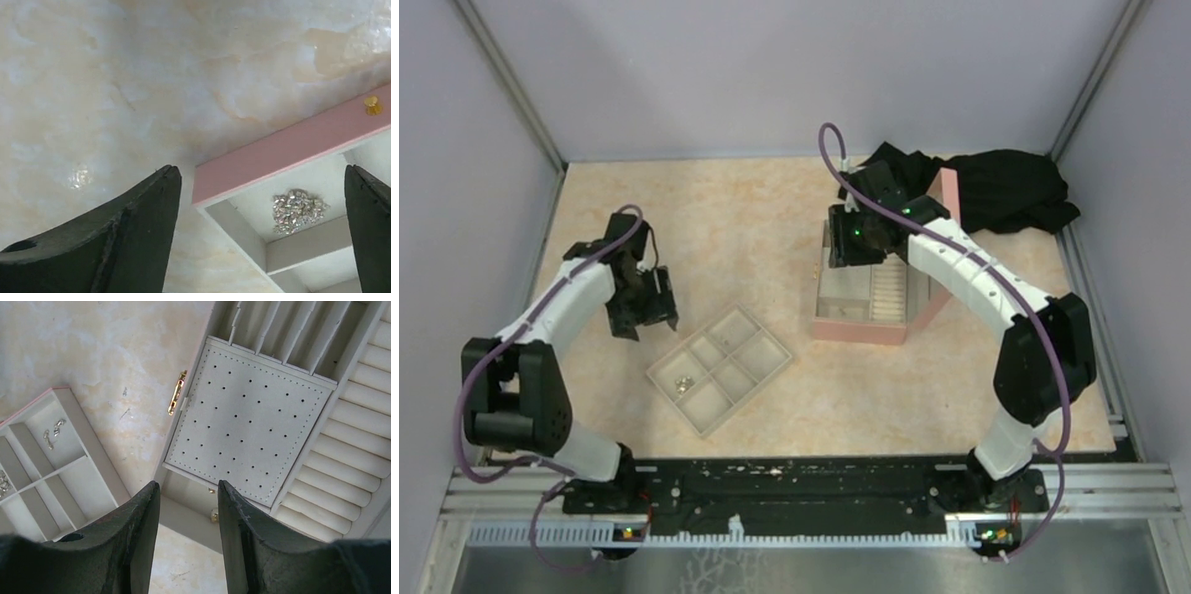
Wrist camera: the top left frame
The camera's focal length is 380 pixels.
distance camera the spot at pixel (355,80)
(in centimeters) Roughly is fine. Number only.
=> 18
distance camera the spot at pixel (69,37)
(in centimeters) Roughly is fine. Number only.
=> 19
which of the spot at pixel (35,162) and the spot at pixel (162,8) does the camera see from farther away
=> spot at pixel (35,162)
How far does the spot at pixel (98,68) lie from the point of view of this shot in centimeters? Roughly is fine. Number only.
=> 20
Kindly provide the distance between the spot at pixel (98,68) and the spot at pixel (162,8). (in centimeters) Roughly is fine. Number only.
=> 5
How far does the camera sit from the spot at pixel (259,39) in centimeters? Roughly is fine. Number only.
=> 18
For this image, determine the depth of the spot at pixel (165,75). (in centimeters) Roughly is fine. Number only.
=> 19
